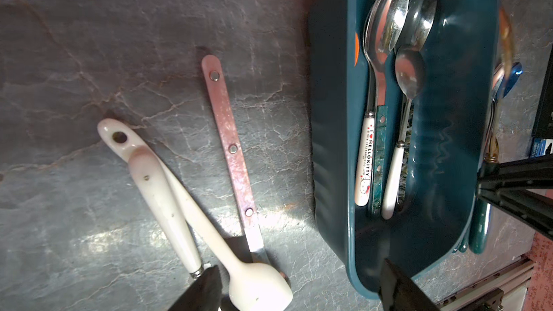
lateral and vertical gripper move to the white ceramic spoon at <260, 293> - left: 30 millimeters, down: 77 millimeters
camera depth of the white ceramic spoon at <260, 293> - 168 millimeters
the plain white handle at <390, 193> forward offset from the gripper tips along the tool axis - 134 millimeters
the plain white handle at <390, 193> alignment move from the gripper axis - right: 95 millimeters, down: 63 millimeters
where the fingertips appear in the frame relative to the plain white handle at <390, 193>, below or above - below
